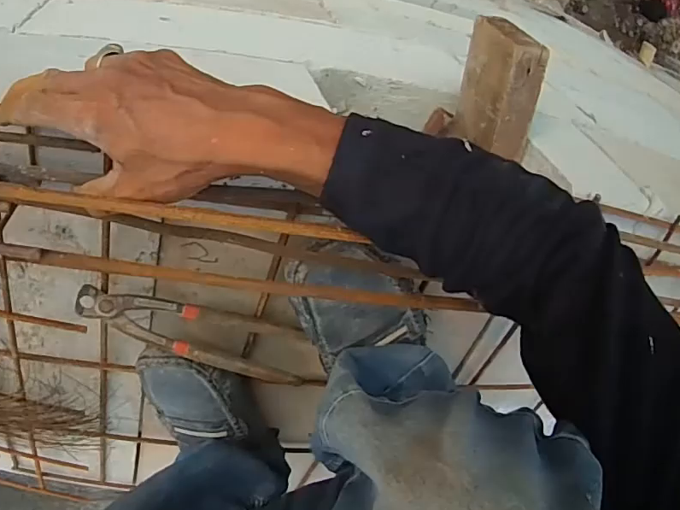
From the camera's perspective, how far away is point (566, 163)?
0.538 meters

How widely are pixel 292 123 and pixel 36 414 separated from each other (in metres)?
0.454

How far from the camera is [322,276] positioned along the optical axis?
0.424 meters

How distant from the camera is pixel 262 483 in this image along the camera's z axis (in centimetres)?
50.2

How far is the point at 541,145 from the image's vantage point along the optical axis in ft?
1.845

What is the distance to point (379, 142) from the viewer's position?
0.274m

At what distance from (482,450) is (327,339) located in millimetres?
260

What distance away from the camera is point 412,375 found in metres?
0.450

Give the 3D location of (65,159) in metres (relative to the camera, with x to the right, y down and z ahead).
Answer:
(-0.203, -0.071, 0.350)

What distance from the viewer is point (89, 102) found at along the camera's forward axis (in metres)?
0.250

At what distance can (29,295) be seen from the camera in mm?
435

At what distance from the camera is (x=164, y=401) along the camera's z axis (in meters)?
0.493

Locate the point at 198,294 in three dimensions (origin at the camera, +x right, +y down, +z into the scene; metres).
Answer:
(-0.131, 0.038, 0.478)

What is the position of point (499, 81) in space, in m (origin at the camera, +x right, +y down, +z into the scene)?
(0.173, -0.168, 0.507)
